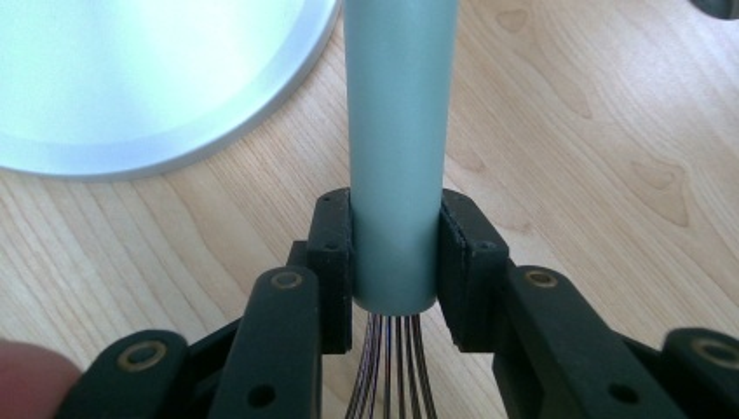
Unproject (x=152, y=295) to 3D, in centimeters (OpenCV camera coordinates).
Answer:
(-8.8, 3.5, 15.4)

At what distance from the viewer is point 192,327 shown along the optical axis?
15.4 centimetres

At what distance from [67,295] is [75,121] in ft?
0.229

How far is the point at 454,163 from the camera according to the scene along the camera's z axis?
168mm

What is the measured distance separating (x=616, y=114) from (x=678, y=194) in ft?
0.155

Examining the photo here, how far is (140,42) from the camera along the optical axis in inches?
5.97

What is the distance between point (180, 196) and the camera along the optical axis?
158 mm

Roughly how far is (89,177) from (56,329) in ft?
0.204

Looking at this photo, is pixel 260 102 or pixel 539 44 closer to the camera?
pixel 260 102

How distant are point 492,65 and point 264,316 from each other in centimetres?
15.8

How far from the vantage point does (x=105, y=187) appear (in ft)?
0.512

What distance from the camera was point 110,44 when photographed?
15.1 centimetres

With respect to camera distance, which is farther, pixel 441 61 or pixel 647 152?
pixel 647 152

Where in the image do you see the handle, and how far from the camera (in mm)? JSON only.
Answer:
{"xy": [398, 157], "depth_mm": 81}

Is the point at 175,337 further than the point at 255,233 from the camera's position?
No

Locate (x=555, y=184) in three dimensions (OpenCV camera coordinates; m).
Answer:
(0.085, -0.011, 0.171)

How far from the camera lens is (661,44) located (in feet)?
0.596

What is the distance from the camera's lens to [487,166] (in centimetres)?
17.0
